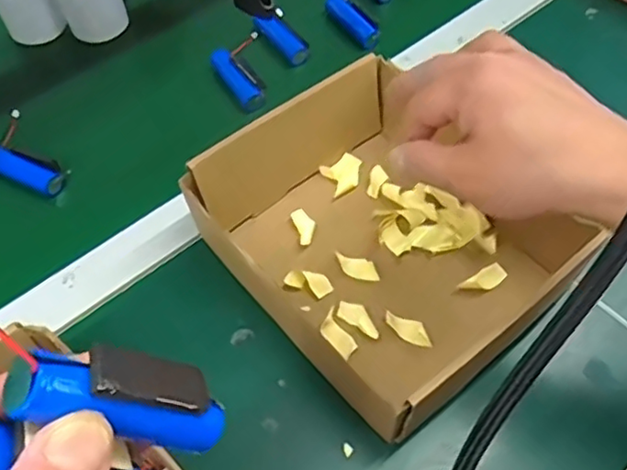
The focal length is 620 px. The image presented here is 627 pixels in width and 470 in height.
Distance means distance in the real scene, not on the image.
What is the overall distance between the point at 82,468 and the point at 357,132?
35.4cm

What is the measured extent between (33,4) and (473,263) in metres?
0.438

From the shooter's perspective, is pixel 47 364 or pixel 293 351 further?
pixel 293 351

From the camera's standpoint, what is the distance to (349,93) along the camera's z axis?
45.6cm

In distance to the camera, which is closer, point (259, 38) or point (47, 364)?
point (47, 364)

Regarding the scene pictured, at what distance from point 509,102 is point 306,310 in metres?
0.196

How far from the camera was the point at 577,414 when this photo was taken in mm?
443

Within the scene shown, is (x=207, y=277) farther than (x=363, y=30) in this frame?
No

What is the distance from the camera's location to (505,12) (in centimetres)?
58.1

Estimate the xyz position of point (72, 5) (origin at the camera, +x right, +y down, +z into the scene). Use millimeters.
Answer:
(-212, -202, 546)

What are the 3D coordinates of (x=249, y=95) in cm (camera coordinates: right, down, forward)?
(-5.3, -11.6, 51.6)

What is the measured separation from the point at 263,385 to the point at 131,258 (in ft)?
0.429

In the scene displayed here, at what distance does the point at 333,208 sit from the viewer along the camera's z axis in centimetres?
45.1

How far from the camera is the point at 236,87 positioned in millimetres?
520

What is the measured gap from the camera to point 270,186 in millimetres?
454

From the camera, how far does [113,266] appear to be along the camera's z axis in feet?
1.408

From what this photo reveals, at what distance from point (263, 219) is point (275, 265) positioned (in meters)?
0.040

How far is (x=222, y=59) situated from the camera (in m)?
0.537

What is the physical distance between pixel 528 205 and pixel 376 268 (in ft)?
0.499

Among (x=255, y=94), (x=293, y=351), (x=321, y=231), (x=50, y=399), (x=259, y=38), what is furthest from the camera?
(x=259, y=38)

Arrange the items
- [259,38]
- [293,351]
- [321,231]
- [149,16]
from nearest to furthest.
[293,351] < [321,231] < [259,38] < [149,16]

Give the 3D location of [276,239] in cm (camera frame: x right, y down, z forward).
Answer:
(-2.6, 0.3, 44.1)

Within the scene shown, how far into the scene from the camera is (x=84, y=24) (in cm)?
56.3
